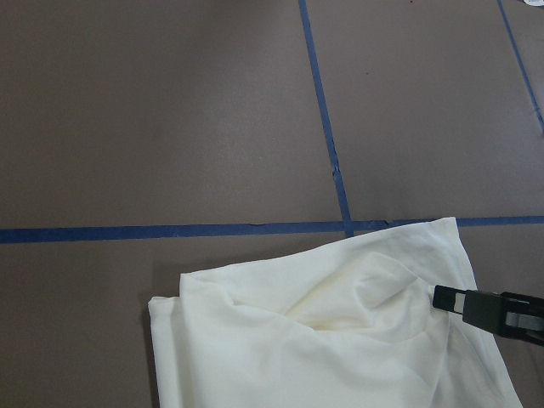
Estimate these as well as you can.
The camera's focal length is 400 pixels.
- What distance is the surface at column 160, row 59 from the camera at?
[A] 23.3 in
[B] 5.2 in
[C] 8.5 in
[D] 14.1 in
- [D]
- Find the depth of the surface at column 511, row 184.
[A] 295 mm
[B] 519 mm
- [B]
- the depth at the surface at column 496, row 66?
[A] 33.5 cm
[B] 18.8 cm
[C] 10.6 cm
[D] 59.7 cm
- [D]
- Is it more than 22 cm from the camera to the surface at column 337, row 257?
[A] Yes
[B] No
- [A]
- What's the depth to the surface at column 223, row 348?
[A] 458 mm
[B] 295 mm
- [B]
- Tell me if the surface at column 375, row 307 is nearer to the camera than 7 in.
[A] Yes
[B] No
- [B]
